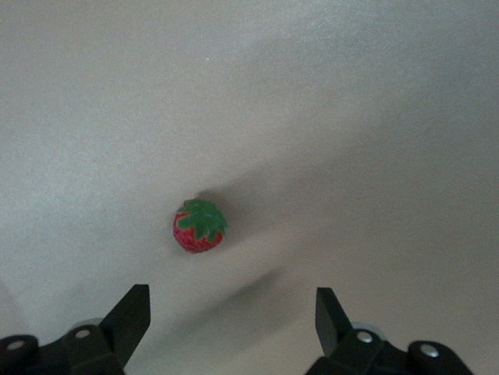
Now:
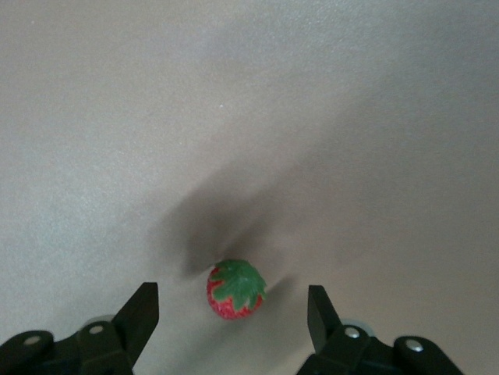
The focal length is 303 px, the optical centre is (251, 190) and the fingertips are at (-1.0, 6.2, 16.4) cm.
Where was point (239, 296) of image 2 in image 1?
[201, 228]
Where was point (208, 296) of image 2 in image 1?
[174, 226]
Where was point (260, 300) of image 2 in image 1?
[219, 237]
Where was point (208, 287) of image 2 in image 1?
[174, 219]
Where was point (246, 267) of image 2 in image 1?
[211, 206]
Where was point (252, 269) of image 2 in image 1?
[216, 209]
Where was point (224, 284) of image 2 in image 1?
[188, 216]
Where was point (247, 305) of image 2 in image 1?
[206, 237]
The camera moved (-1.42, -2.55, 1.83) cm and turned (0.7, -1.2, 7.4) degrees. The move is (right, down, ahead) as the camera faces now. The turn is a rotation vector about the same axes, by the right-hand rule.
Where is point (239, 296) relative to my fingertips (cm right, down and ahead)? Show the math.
Match in image 1: (201, 228)
Lens distortion: small
With the camera's turn undone = (201, 228) rotated by (-0.7, 1.2, -7.4) degrees = (213, 237)
Shift in y = 237 - 296 = -59 px
Pixels from centre = 237 - 190 = 47 px
Depth = (focal length * move down - pixels from centre * move ahead) / shift = (303 * (-2.55) - 47 * 1.83) / (-59) = (-772.65 - 86.01) / (-59) = -858.66 / (-59) = 14.6 cm
Right of the camera = (x - centre x) * depth / focal length = (239 - 251) * 14.6 / 303 = -0.6 cm
Down from the camera = (y - centre y) * depth / focal length = (296 - 190) * 14.6 / 303 = 5.1 cm
From the fingertips = (right, down, depth) - fingertips = (-0.6, 5.1, 14.6) - (-1.0, 6.2, 16.4) = (0.4, -1.1, -1.8) cm
Between the fingers? maybe
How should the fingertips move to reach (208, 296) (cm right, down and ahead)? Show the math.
Match in image 1: (174, 226)
Lens distortion: small
With the camera's turn undone = (174, 226) rotated by (-0.7, 1.2, -7.4) degrees = (186, 239)
Shift in y = 239 - 296 = -57 px
Pixels from centre = 239 - 190 = 49 px
Depth = (focal length * move down - pixels from centre * move ahead) / shift = (303 * (-2.55) - 49 * 1.83) / (-57) = (-772.65 - 89.67) / (-57) = -862.32 / (-57) = 15.1 cm
Right of the camera = (x - centre x) * depth / focal length = (208 - 251) * 15.1 / 303 = -2.1 cm
Down from the camera = (y - centre y) * depth / focal length = (296 - 190) * 15.1 / 303 = 5.3 cm
From the fingertips = (right, down, depth) - fingertips = (-2.1, 5.3, 15.1) - (-1.0, 6.2, 16.4) = (-1.1, -0.9, -1.3) cm
Between the fingers? maybe
